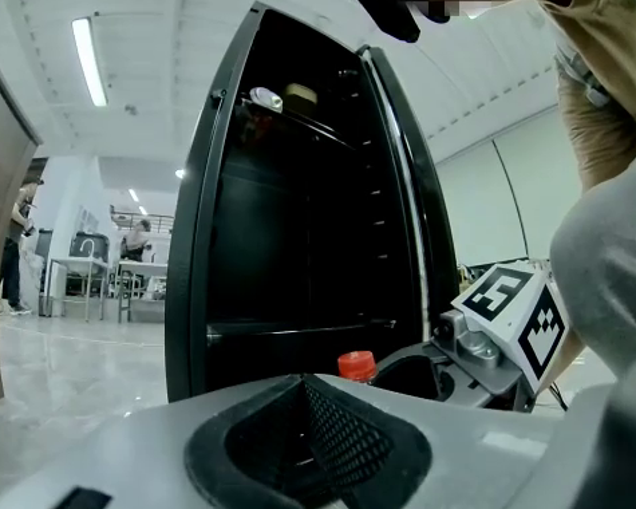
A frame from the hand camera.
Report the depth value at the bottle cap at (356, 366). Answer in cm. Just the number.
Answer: 14
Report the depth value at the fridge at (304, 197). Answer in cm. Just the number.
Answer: 60
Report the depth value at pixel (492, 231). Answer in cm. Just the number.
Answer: 257
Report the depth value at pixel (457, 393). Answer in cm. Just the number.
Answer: 11
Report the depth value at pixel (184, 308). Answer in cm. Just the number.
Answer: 15
